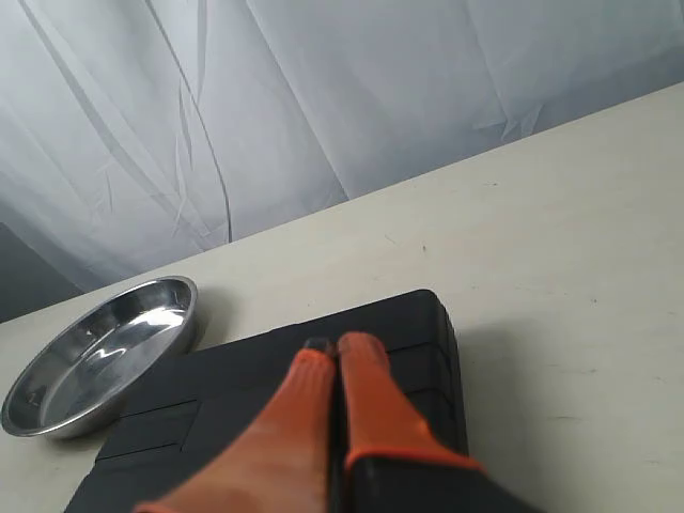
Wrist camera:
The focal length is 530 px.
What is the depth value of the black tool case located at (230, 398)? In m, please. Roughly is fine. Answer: The camera is 0.39 m from the black tool case located at (230, 398).
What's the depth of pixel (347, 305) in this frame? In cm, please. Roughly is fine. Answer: 52 cm, roughly.
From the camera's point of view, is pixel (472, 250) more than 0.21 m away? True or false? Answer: True.
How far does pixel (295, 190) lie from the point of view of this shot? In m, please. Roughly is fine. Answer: It's about 0.79 m away.
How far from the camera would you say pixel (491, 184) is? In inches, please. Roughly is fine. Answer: Pixel (491, 184) sits about 23 in away.
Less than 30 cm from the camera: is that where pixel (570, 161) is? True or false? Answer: False.
